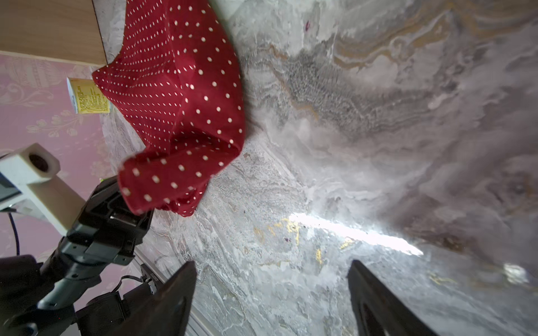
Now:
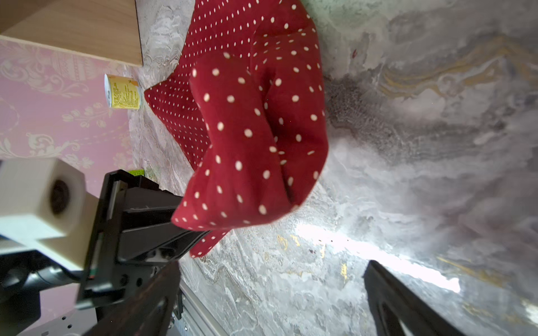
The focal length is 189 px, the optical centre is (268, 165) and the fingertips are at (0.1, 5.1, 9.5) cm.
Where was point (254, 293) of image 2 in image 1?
[238, 289]
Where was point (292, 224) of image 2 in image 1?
[267, 215]
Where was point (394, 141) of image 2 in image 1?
[353, 115]
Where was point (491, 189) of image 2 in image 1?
[447, 154]
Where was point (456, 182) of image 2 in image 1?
[415, 151]
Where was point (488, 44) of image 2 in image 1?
[434, 0]
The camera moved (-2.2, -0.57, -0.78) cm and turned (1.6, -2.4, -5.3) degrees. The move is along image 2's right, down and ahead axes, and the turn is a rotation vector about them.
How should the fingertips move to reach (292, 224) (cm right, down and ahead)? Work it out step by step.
Match in image 1: (267, 215)
Lens distortion: small
Without the rotation = (267, 215) rotated by (-1.6, 2.4, 5.3) degrees = (270, 221)
Parallax in x = 270 - 292 = -22 px
Pixels from centre = 270 - 268 = 2 px
Depth = (focal length × move right - pixels from centre × move ahead) / parallax = (189 × (-2.2) - 2 × (-0.78)) / (-22) = (-415.8 - (-1.56)) / (-22) = -414.24 / (-22) = 18.8 cm
Right of the camera ≈ 2.4 cm
Down from the camera ≈ 5.6 cm
Offset = (right, down, depth) - fingertips = (2.4, 5.6, 18.8) - (0.1, 5.1, 9.5) = (2.3, 0.5, 9.3) cm
Would closing now pinch that exact spot? no
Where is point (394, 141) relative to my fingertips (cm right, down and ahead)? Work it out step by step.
Match in image 1: (353, 115)
Lens distortion: small
Without the rotation = (353, 115) rotated by (-1.6, 2.4, 5.3) degrees = (366, 128)
Parallax in x = 366 - 394 = -28 px
Pixels from centre = 366 - 268 = 98 px
Depth = (focal length × move right - pixels from centre × move ahead) / parallax = (189 × (-2.2) - 98 × (-0.78)) / (-28) = (-415.8 - (-76.44)) / (-28) = -339.36 / (-28) = 12.1 cm
Right of the camera = (x - centre x) × depth / focal length = (394 - 268) × 12.1 / 189 = 8.1 cm
Down from the camera = (y - centre y) × depth / focal length = (141 - 165) × 12.1 / 189 = -1.5 cm
Offset = (right, down, depth) - fingertips = (8.1, -1.5, 12.1) - (0.1, 5.1, 9.5) = (8.0, -6.6, 2.6) cm
Would closing now pinch that exact spot? no
